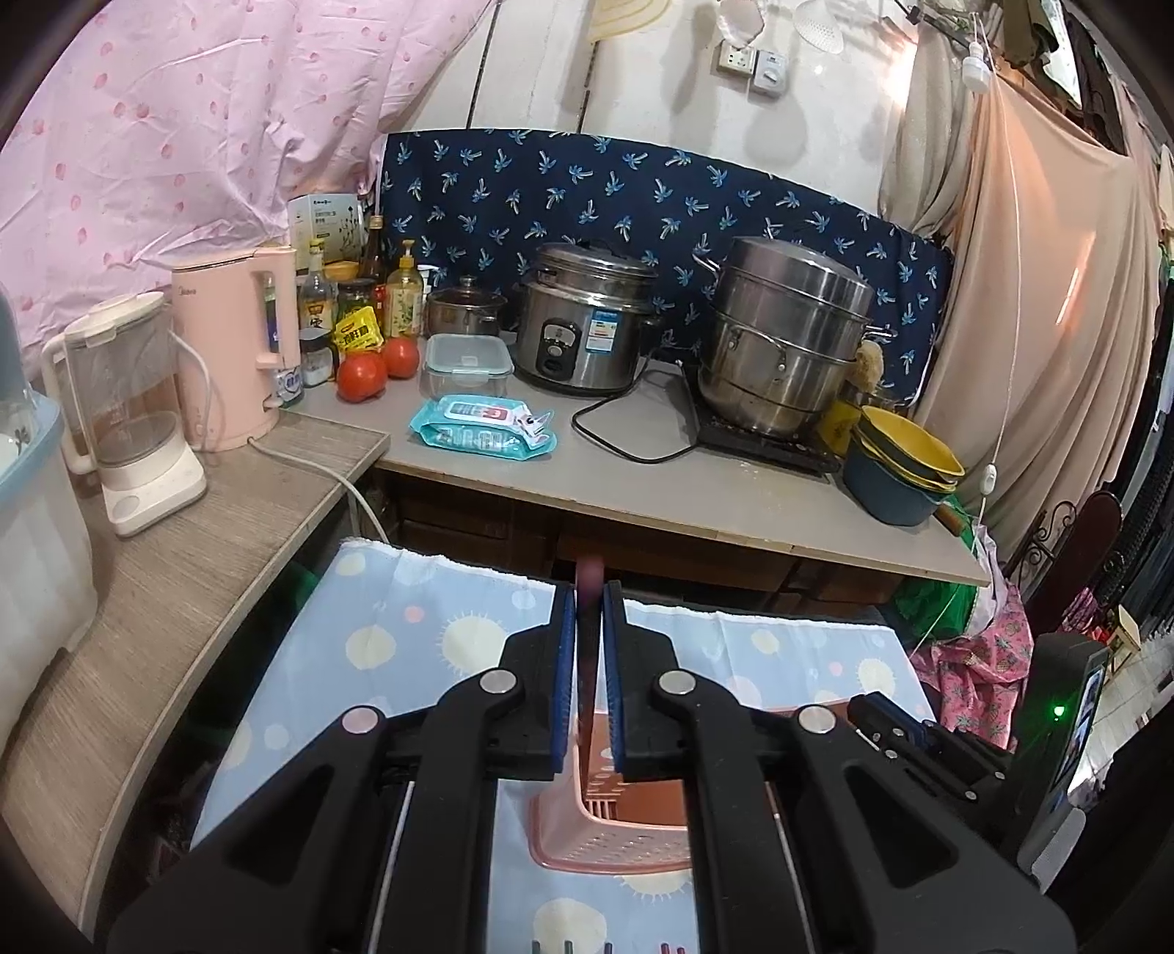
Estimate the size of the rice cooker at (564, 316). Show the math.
Real size ≈ 22.7 cm
Opposite edges: (520, 311), (644, 327)
Size in the image = √((644 - 520)² + (327 - 311)²) = 125 px
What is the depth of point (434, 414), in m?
0.596
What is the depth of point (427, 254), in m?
0.991
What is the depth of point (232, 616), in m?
0.275
